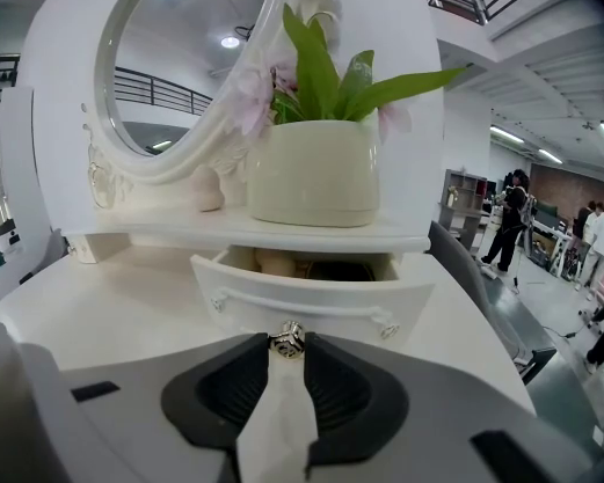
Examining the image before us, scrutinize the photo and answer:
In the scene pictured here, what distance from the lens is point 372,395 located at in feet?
0.157

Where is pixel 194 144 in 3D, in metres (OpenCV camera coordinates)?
(-0.159, -0.150, 0.219)

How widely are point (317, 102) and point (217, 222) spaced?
13.6 centimetres

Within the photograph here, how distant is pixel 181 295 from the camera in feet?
0.617

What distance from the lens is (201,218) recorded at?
0.582 feet

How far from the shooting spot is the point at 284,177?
0.423ft

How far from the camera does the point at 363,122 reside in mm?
119

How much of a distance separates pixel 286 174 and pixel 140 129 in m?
0.444

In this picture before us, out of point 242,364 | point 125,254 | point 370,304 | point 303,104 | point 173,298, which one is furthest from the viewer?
point 125,254

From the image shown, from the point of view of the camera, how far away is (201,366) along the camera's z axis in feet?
0.191

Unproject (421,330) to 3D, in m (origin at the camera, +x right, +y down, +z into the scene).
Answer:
(0.122, 0.087, 0.148)

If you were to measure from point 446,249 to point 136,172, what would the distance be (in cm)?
66.1

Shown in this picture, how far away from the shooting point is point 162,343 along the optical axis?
0.123 metres

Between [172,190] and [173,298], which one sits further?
[172,190]

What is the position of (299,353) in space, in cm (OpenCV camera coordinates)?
(0.0, 7.3, 10.2)

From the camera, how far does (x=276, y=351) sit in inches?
4.02

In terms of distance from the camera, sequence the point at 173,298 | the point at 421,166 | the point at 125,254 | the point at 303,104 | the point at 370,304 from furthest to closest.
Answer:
the point at 125,254
the point at 421,166
the point at 173,298
the point at 303,104
the point at 370,304

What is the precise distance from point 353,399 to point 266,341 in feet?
0.190

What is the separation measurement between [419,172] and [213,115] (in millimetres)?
316

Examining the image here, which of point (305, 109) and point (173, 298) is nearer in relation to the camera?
point (305, 109)

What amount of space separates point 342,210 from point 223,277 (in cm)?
9.8

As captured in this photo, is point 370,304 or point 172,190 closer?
point 370,304

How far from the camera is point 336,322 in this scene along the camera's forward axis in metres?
0.109
